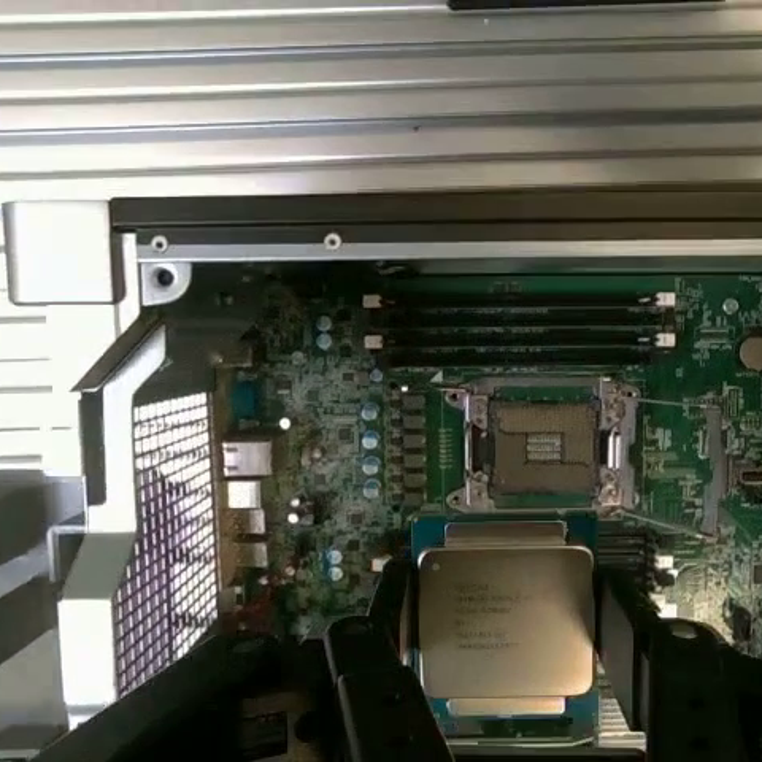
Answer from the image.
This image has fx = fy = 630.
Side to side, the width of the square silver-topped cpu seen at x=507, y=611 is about 0.037 metres.
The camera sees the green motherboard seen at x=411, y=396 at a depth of 0.330 metres.
